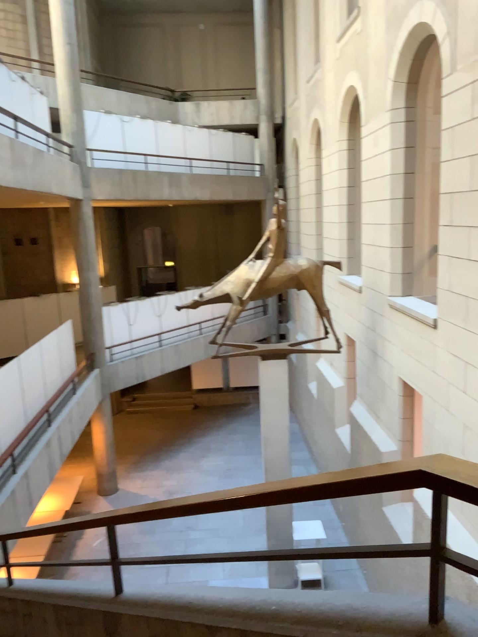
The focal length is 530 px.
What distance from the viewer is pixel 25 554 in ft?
11.6

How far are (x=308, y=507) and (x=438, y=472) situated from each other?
0.61 metres

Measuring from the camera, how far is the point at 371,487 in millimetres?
1441

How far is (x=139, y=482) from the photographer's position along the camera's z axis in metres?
2.47

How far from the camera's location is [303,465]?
201 cm

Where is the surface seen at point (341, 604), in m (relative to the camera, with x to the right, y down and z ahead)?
(0.31, 0.89, 1.61)

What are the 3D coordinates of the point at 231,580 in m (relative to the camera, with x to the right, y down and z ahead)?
(-0.03, 1.08, 2.13)

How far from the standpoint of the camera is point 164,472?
8.03 feet

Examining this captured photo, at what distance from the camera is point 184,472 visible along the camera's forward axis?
7.77 ft

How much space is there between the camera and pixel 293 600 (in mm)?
1757

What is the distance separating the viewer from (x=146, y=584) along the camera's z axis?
2752 mm

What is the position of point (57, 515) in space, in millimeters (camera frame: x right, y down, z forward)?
(-1089, 1228, 3207)

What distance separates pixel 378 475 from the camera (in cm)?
142

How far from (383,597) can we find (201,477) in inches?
35.3
